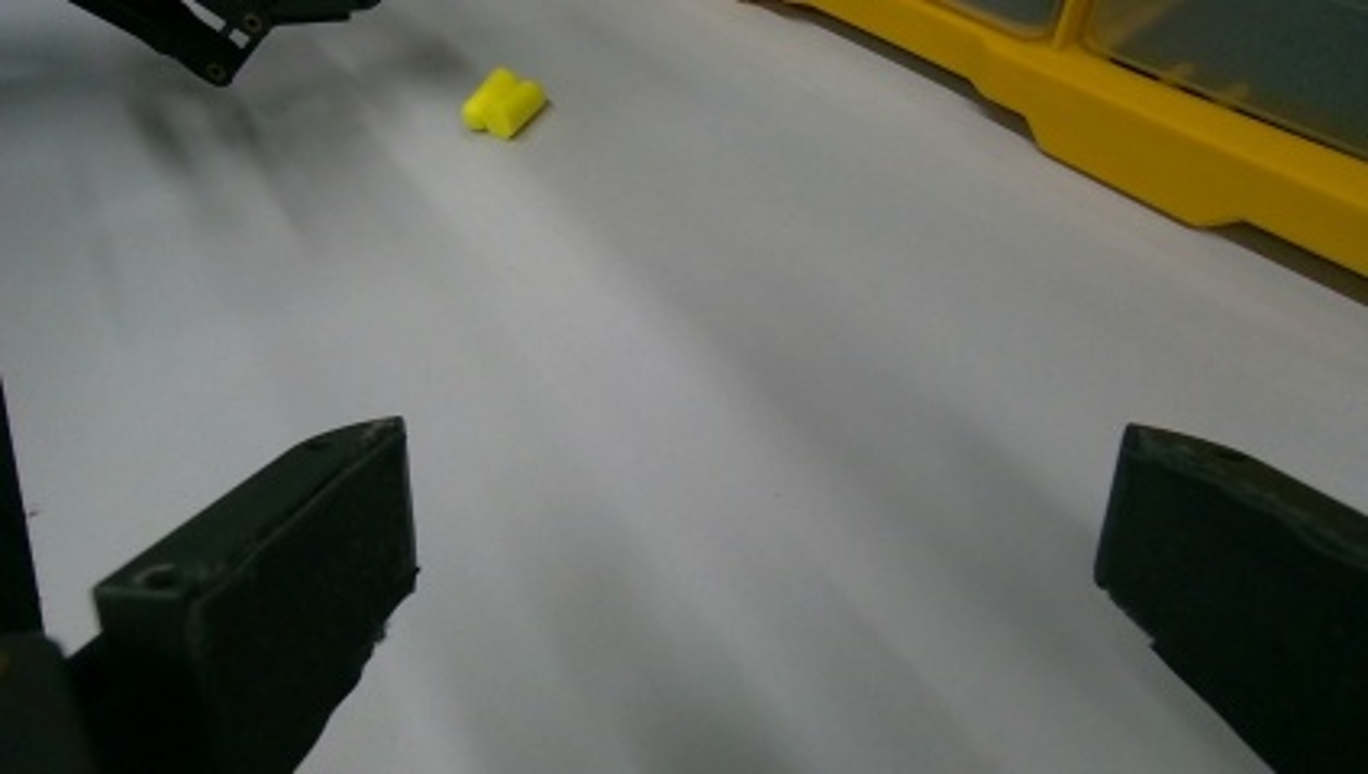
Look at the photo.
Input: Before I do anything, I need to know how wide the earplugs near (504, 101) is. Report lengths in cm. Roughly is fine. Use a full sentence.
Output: The earplugs near (504, 101) is approximately 3 centimetres in width.
